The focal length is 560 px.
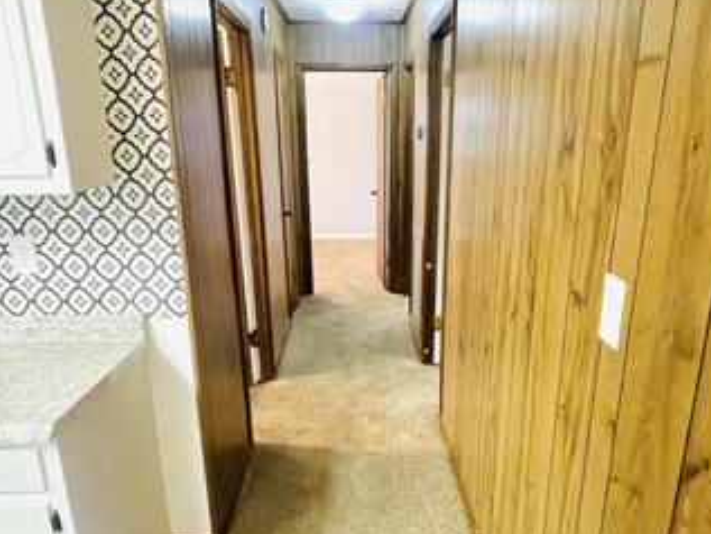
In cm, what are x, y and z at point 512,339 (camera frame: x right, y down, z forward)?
(46, 22, 161)

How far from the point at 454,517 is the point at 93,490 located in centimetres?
139

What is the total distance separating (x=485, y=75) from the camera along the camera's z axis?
1.98 meters

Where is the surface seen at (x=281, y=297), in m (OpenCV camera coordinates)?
(-0.52, 0.25, 4.13)

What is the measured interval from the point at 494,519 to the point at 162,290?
132cm

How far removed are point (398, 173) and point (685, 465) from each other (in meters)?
4.40

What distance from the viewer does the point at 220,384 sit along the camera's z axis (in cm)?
224

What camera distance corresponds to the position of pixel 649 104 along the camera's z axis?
0.87 metres

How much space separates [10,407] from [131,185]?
0.74 m

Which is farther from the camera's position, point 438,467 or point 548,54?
point 438,467

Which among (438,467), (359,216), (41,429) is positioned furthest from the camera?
(359,216)

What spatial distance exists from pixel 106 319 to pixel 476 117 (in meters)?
1.46

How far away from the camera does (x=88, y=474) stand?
148 centimetres

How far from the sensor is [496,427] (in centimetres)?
176

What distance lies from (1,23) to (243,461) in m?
1.85

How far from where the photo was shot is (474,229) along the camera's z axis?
218cm

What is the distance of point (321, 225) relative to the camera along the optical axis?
7.86 m

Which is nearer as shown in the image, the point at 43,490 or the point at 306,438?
the point at 43,490

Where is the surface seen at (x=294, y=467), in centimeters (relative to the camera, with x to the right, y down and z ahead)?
(-28, 97, 261)

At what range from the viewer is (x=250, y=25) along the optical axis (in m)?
3.20

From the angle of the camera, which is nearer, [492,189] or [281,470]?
[492,189]

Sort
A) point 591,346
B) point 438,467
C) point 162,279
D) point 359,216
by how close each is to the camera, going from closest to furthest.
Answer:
point 591,346 → point 162,279 → point 438,467 → point 359,216

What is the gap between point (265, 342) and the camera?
3.50 m
